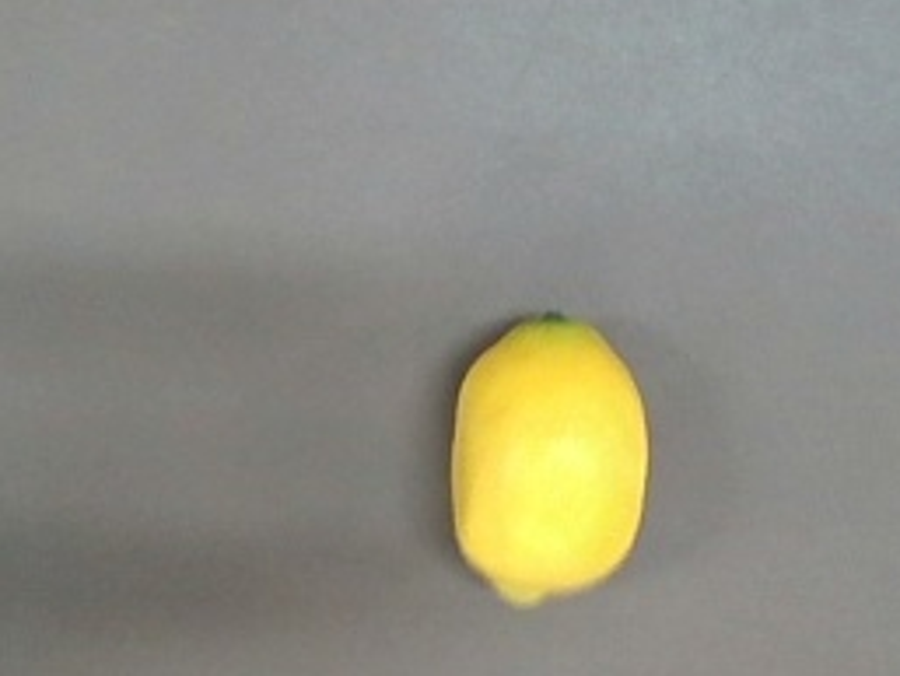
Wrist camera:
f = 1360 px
10 cm of clearance, enough for the lemon located at (x=555, y=450)? Write 1 for yes and 0 for no. 1
How long is the lemon located at (x=555, y=450) from one end to the other? approx. 8.6 cm
